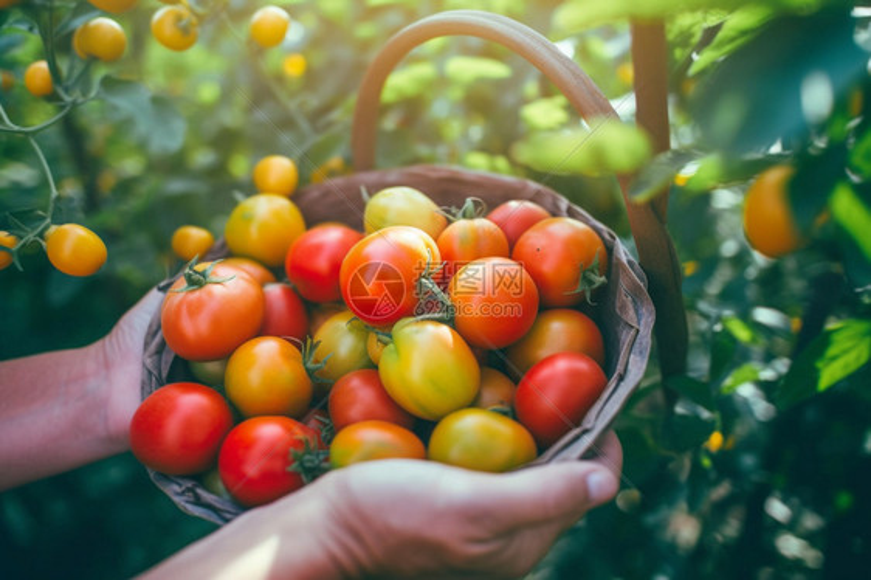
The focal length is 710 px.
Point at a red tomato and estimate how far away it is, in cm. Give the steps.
Location: (211, 312)
Edge pixels: (165, 338), (259, 284)
Span in the image = √((259 - 165)² + (338 - 284)²) = 108 px
Actual span ≈ 5.4 cm
Distance = focal length × actual span / span in the image = 710 × 5.4 / 108 = 35.5 cm
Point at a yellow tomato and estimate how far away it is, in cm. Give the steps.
Location: (264, 228)
Edge pixels: (227, 241), (301, 214)
Span in the image = √((301 - 227)² + (241 - 214)²) = 79 px
Actual span ≈ 4.5 cm
Distance = focal length × actual span / span in the image = 710 × 4.5 / 79 = 40.4 cm
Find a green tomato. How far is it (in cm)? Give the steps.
Location: (428, 369)
Edge pixels: (392, 331), (464, 405)
Span in the image = √((464 - 392)² + (405 - 331)²) = 103 px
Actual span ≈ 4.6 cm
Distance = focal length × actual span / span in the image = 710 × 4.6 / 103 = 31.7 cm
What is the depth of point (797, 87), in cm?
18.8
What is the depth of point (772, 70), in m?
0.195
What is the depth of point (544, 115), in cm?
40.7
